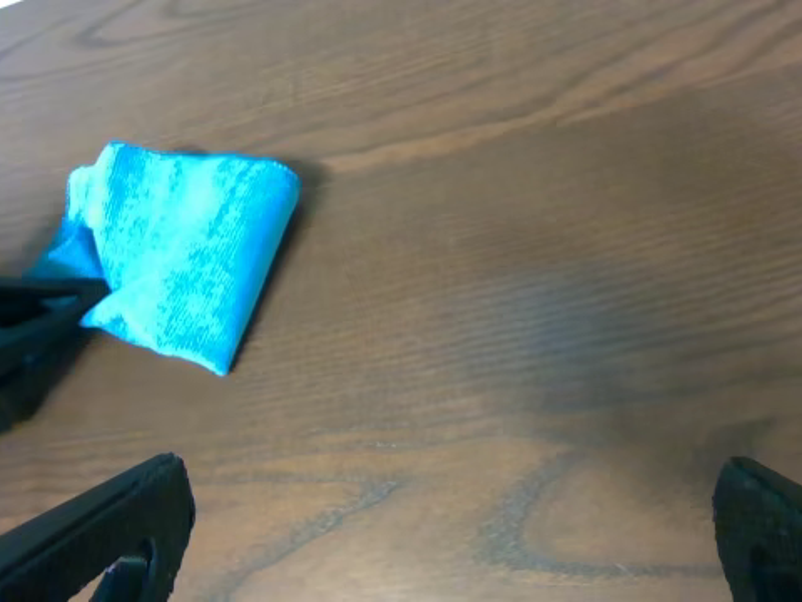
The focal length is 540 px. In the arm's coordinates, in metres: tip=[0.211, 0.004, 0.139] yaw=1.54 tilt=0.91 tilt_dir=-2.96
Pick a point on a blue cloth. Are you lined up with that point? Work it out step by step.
Blue cloth: pixel (176, 218)
Where the gripper would land if it went straight down: (538, 536)
Error right in the picture: about -0.194 m
Error up in the picture: about 0.168 m
Picture right, in the arm's axes = (cos(yaw), sin(yaw)) = (cos(1.54), sin(1.54)) = (0.031, 1.000)
Picture up, in the arm's axes = (-sin(yaw), cos(yaw)) = (-1.000, 0.031)
Move = error right * picture right + error up * picture up = -0.194 * (0.031, 1.000) + 0.168 * (-1.000, 0.031) = (-0.174, -0.189) m
Target = tip + move = (0.211, 0.004) + (-0.174, -0.189) = (0.037, -0.185) m
Distance to move = sqrt((-0.174)^2 + (-0.189)^2) = 0.257 m
Lined up (within 0.02 m)? 0.257 >= 0.02, so no
